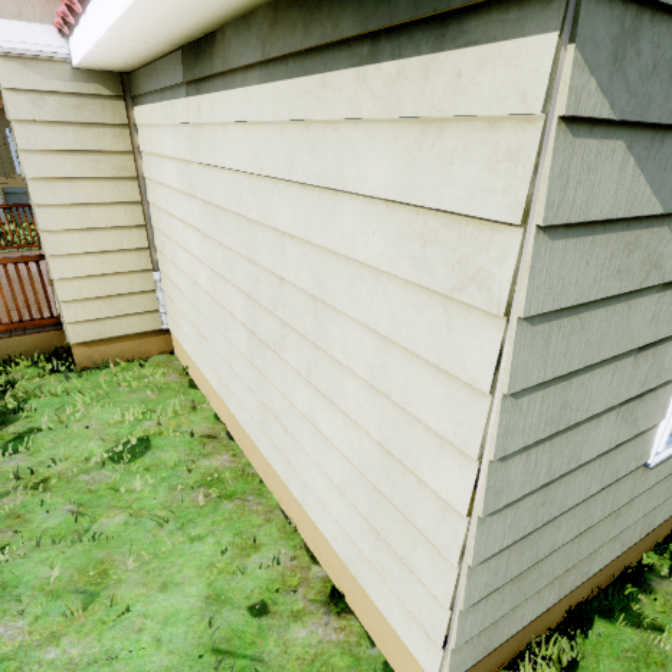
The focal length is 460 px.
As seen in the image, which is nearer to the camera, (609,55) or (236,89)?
(609,55)

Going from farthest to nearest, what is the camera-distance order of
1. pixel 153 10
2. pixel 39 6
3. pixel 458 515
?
pixel 39 6 → pixel 153 10 → pixel 458 515

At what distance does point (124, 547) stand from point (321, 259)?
8.07 feet

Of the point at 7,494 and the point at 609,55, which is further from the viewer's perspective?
the point at 7,494

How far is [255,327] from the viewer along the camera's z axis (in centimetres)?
309

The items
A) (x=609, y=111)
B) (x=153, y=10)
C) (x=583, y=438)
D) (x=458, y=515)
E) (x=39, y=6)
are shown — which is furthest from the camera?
(x=39, y=6)

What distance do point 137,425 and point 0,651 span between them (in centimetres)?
222

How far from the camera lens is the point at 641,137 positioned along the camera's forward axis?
1299 millimetres

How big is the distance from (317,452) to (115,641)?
1.53 meters

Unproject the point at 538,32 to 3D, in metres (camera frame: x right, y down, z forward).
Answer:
(0.46, -0.68, 1.08)

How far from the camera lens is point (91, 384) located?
5227 mm

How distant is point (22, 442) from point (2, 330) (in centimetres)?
196

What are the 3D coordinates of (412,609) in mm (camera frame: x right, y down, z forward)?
(349, 1250, 1997)

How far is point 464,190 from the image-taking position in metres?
1.34

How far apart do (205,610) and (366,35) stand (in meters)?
2.98

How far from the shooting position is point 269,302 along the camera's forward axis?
2785mm

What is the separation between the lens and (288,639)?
2.50m

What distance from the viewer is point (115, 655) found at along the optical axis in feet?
7.95

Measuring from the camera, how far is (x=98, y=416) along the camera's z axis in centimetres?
463

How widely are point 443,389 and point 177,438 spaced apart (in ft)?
11.0

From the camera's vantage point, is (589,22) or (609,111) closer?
(589,22)

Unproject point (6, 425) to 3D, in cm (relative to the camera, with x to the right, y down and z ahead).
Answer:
(-314, 87, 448)

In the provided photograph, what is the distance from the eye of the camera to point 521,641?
2.34 m
